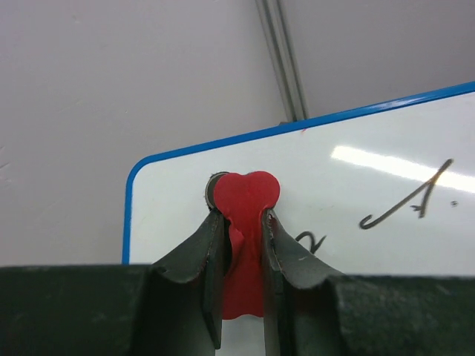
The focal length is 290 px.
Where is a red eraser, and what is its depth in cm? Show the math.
Location: (243, 196)
Opposite edges: (245, 175), (253, 314)
Apparent span = sqrt((253 - 245)**2 + (314 - 175)**2) = 139 px
Physical span ~ 6.1 cm
Distance from the camera = focal length * physical span / apparent span = 290 * 6.1 / 139 = 12.7 cm
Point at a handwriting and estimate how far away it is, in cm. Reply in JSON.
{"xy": [429, 185], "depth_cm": 14.7}
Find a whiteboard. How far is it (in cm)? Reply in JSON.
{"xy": [345, 170], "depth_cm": 16.2}
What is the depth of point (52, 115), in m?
0.273
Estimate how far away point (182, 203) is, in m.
0.192
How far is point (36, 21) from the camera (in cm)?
25.4
